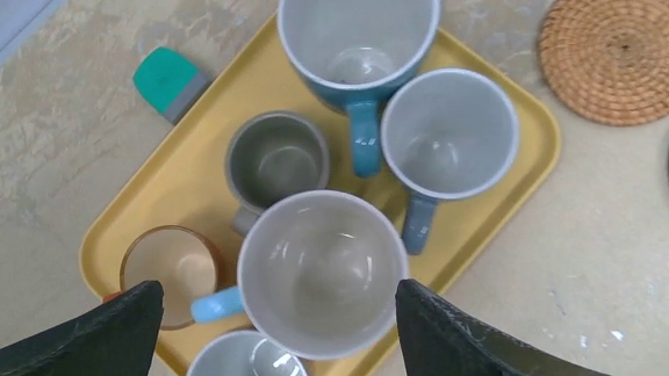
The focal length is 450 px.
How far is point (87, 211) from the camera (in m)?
0.35
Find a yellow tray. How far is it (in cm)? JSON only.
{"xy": [179, 188], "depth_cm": 34.1}
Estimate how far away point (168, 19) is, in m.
0.36
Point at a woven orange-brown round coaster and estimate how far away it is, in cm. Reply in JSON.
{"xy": [603, 48], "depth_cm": 30.7}
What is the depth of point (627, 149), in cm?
30.3
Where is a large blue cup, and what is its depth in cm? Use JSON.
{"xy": [358, 16], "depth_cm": 28.9}
